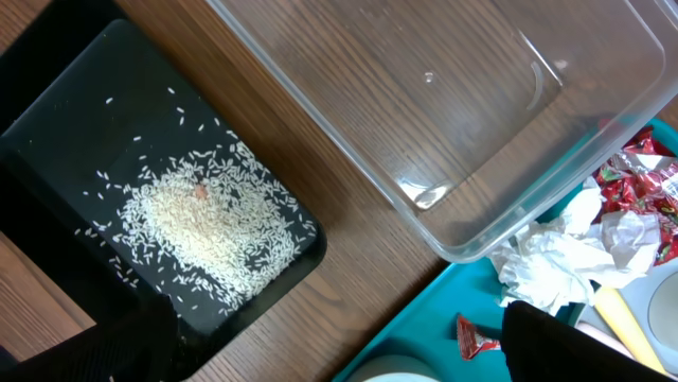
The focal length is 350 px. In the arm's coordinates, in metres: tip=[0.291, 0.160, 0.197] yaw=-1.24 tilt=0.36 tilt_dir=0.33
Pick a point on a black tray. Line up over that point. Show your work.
Black tray: pixel (67, 141)
Going straight down, the gripper lands at: (338, 208)
Error right in the image ≈ -0.233 m
Error up in the image ≈ 0.055 m
Image right, in the arm's axes = (cos(yaw), sin(yaw)) = (cos(-1.24), sin(-1.24)) = (0.325, -0.946)
Image up, in the arm's axes = (-sin(yaw), cos(yaw)) = (0.946, 0.325)
Move = error right × image right + error up × image up = -0.233 × (0.325, -0.946) + 0.055 × (0.946, 0.325) = (-0.024, 0.238) m
Goal = tip + move = (0.291, 0.160) + (-0.024, 0.238) = (0.267, 0.398) m
Length of the move = √((-0.024)² + 0.238²) = 0.239 m
Lined up to begin with (within 0.02 m)? 0.239 ≥ 0.02, so no
